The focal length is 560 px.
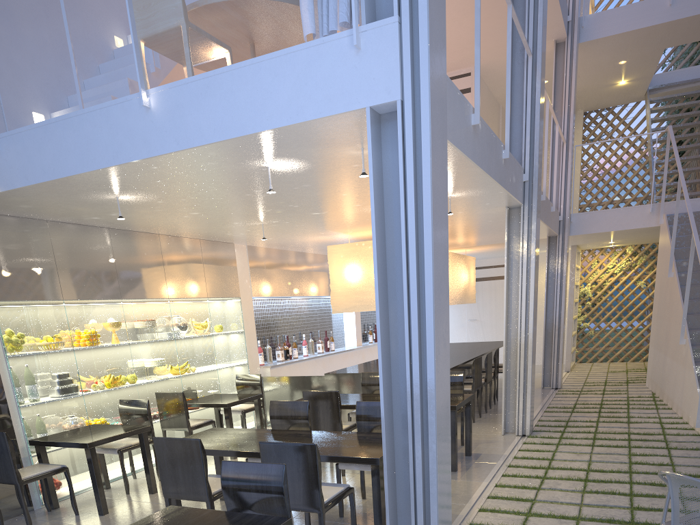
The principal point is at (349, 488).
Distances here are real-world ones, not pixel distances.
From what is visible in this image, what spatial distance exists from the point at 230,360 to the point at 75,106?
1.57 m

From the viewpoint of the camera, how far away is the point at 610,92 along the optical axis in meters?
5.31

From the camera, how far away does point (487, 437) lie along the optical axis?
3292 millimetres

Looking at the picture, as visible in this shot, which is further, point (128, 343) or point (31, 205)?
point (128, 343)

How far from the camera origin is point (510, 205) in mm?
2919

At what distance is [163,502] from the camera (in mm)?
2519

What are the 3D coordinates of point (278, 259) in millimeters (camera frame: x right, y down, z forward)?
(-528, -1693, 4153)

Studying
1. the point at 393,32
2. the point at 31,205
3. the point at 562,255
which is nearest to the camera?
the point at 393,32

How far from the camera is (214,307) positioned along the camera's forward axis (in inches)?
139

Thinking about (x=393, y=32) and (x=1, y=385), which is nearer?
(x=393, y=32)

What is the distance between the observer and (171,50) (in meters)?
1.79

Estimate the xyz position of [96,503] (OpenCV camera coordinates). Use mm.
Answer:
(-1073, 63, 2384)

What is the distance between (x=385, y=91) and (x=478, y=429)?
2.37 metres

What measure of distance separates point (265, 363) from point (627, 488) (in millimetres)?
2832

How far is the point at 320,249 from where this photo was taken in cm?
439

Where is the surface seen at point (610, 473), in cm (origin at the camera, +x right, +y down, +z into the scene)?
(115, -7, 249)

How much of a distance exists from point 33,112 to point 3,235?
0.57 meters

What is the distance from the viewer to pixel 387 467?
163 centimetres

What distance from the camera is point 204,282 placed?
11.2 feet

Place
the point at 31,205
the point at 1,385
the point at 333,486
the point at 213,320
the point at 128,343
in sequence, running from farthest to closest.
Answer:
the point at 213,320 > the point at 128,343 > the point at 1,385 > the point at 31,205 > the point at 333,486

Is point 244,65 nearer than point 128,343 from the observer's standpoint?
Yes

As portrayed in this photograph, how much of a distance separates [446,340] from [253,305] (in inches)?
114

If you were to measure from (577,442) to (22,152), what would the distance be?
8.98 feet
